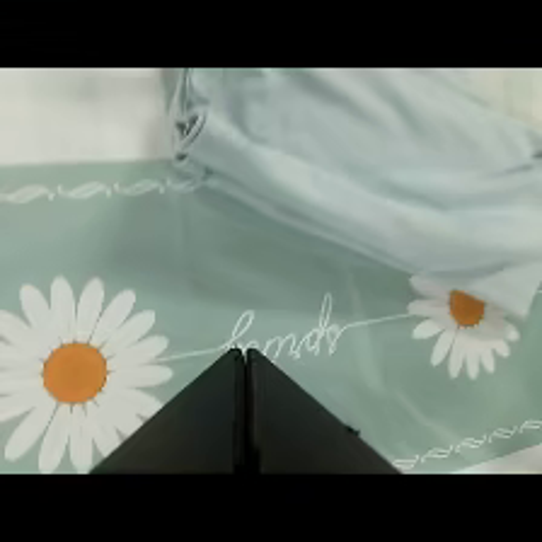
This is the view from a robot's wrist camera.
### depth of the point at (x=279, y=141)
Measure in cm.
approx. 42.1 cm

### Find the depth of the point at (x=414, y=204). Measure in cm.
approx. 46.6 cm

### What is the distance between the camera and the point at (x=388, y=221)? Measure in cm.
approx. 45.4 cm

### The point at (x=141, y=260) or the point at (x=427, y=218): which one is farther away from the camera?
the point at (x=427, y=218)

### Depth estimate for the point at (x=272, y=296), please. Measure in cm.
approx. 41.0 cm

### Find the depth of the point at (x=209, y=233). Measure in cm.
approx. 39.5 cm

